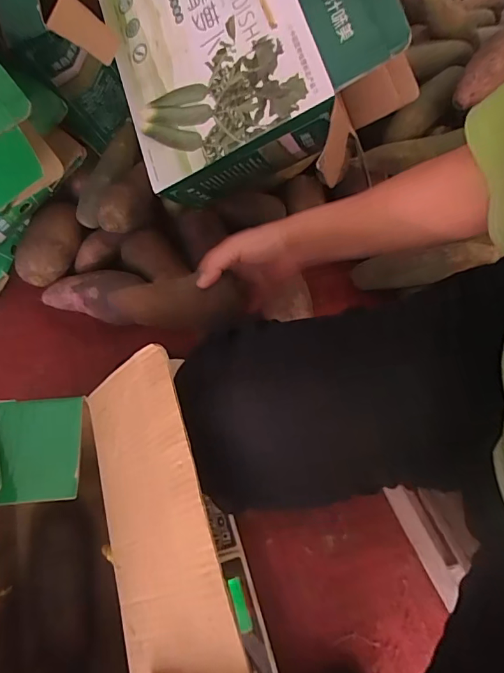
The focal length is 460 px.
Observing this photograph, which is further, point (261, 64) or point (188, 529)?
point (261, 64)

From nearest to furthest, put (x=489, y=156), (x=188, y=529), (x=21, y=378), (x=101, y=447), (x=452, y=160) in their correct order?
(x=188, y=529) → (x=101, y=447) → (x=489, y=156) → (x=452, y=160) → (x=21, y=378)

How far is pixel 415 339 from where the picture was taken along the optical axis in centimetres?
36.6

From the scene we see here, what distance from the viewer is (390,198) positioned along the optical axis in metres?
0.446

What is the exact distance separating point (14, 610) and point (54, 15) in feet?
2.292

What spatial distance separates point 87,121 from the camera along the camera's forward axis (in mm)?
709

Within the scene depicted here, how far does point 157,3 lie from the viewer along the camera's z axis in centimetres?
61.5

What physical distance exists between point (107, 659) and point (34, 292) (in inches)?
20.37

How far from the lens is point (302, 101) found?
21.88 inches

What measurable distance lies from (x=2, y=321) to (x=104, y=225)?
23.0cm

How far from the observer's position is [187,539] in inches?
9.51

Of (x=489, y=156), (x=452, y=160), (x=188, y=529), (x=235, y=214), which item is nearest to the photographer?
(x=188, y=529)

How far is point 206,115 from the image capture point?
1.984 ft

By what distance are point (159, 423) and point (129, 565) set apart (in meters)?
0.086

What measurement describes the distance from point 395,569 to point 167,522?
0.517 m

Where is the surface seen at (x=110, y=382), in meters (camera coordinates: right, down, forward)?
(-0.099, 0.031, 0.306)

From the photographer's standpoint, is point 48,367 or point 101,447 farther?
point 48,367

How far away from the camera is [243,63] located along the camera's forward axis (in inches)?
22.69

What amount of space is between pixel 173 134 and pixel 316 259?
0.993ft

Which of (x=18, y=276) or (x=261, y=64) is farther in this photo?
(x=18, y=276)

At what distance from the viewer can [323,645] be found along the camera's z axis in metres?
0.618

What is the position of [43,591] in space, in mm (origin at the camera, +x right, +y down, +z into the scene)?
(-221, 266, 474)

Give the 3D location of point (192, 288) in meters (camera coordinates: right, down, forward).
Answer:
(-0.067, -0.053, 0.490)
